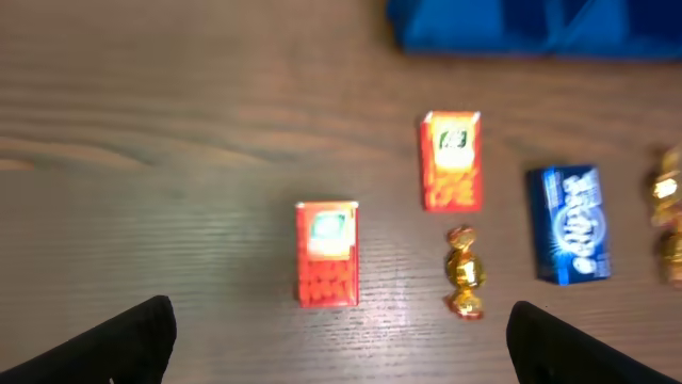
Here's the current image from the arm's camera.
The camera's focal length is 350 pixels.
The span of the orange box @ <451, 128> from edge to edge is 3.9 centimeters.
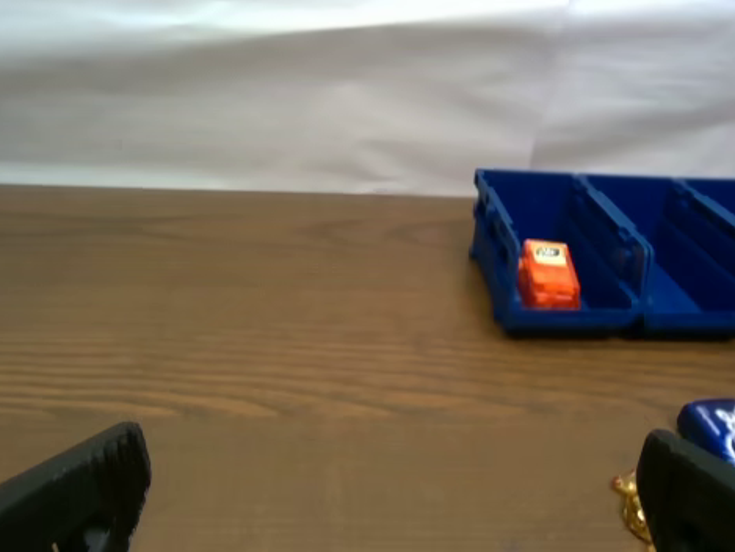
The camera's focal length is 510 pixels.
The span of the orange candy @ <547, 278> from edge to edge is 4.4 centimeters.
